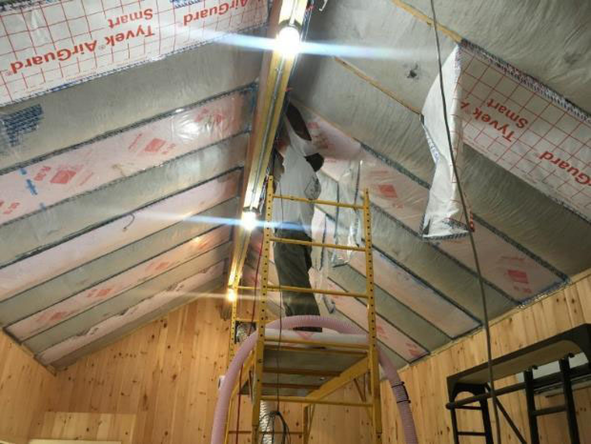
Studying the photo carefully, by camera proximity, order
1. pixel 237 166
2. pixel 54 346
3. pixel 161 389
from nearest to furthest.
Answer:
pixel 237 166
pixel 54 346
pixel 161 389

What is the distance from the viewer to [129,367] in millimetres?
5965

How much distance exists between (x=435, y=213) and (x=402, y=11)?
900 millimetres

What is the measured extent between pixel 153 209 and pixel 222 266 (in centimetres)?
260

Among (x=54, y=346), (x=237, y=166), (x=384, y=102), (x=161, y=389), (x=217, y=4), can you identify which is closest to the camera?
(x=217, y=4)

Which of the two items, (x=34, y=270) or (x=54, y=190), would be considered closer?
(x=54, y=190)

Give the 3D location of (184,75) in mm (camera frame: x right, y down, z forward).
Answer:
(-593, -783, 2449)

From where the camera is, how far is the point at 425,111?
208 centimetres

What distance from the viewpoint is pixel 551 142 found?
209 centimetres

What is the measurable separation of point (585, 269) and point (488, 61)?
1.46 metres

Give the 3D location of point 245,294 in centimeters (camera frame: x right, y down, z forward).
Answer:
(-72, 105, 671)

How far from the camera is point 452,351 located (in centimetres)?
404

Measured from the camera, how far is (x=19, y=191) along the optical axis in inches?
101

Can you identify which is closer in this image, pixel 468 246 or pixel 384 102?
pixel 384 102

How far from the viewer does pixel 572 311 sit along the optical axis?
8.98 feet

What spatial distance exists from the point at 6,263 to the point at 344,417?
456 centimetres

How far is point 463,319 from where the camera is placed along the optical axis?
371 centimetres

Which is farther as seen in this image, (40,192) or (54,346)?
(54,346)

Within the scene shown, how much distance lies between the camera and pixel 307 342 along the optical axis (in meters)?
2.23

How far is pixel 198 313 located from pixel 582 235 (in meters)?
5.12

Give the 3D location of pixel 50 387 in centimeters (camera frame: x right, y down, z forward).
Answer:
(-292, 197, 548)

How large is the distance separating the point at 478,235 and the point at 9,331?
13.1ft

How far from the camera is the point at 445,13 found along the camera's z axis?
1.90 m
